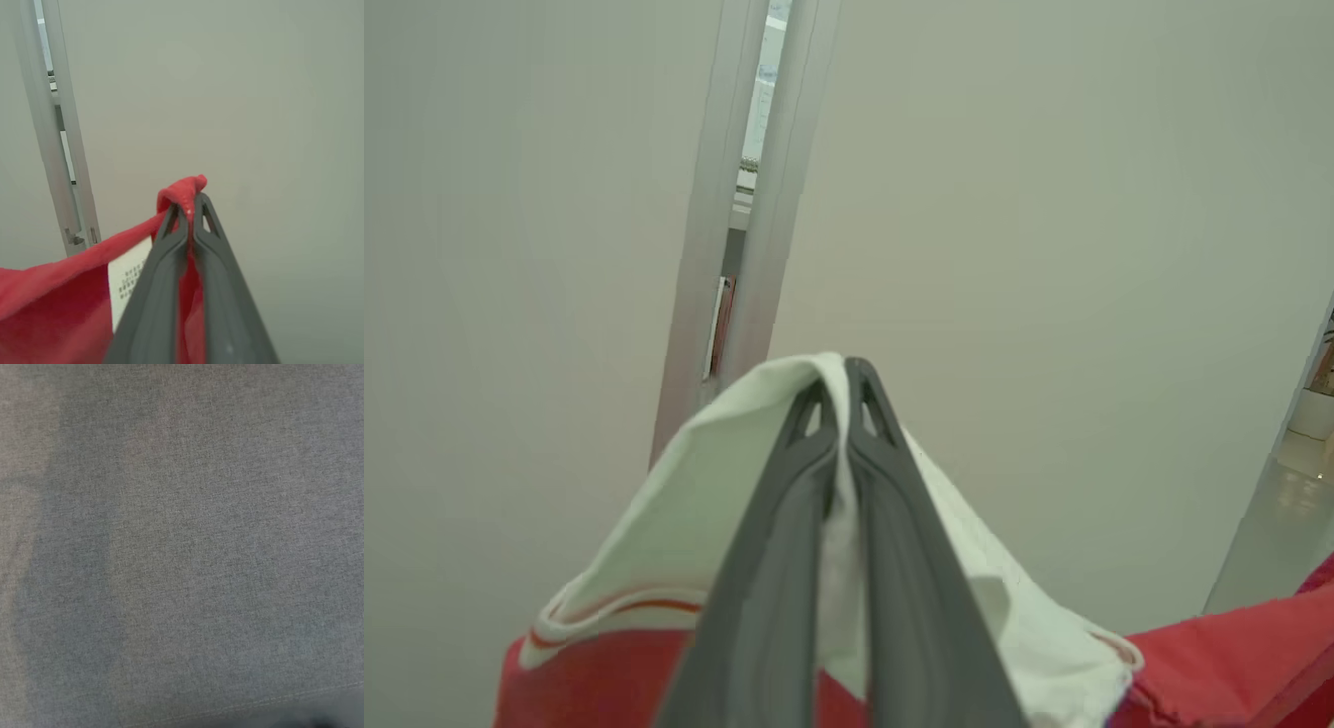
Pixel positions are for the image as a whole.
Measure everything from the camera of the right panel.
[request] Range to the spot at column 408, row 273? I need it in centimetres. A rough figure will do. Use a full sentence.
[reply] The depth of the spot at column 408, row 273 is 31 centimetres.
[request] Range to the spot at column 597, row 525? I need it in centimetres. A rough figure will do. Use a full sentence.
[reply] The depth of the spot at column 597, row 525 is 40 centimetres.
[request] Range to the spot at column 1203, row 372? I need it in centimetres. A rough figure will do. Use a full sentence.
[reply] The depth of the spot at column 1203, row 372 is 69 centimetres.
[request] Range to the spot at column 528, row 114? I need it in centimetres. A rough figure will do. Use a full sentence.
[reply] The depth of the spot at column 528, row 114 is 31 centimetres.
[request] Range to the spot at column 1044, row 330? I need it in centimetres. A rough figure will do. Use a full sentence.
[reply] The depth of the spot at column 1044, row 330 is 55 centimetres.
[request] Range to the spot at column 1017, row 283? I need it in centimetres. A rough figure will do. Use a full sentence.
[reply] The depth of the spot at column 1017, row 283 is 52 centimetres.
